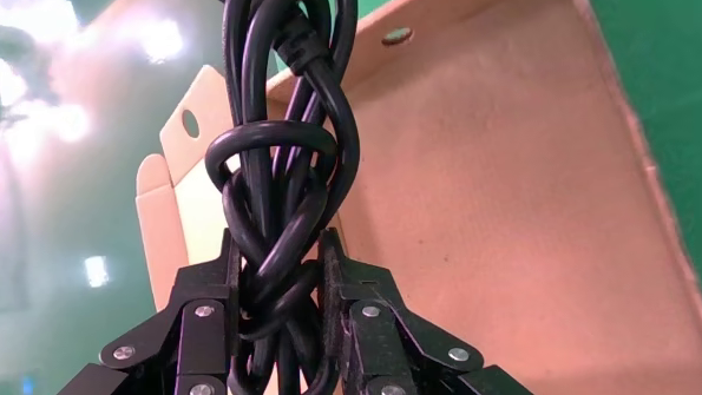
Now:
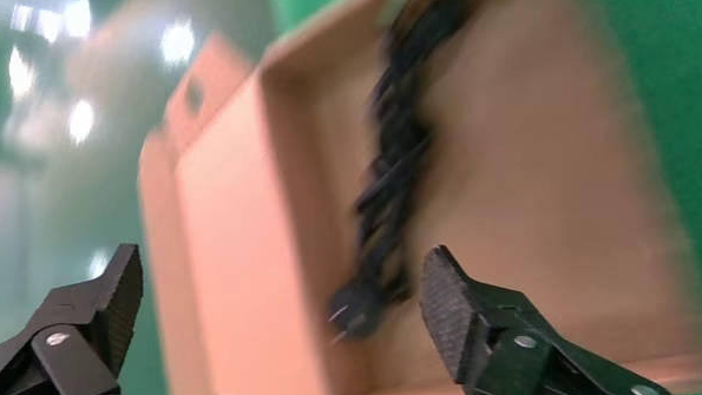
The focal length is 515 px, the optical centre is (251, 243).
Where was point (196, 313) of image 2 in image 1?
hidden
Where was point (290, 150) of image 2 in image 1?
hidden
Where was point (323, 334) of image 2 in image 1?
hidden
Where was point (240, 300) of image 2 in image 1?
hidden
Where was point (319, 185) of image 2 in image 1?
hidden
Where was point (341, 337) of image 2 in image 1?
hidden
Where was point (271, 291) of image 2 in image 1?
hidden
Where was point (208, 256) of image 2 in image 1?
hidden
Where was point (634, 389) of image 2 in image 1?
on the gripper
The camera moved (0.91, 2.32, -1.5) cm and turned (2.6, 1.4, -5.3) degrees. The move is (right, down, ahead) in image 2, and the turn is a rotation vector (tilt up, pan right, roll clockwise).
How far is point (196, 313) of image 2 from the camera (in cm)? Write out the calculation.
Match in image 1: hidden, so can't triangulate
Depth ≈ 45.4 cm
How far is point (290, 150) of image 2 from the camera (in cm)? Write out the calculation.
Match in image 1: hidden, so can't triangulate
Depth ≈ 37.1 cm
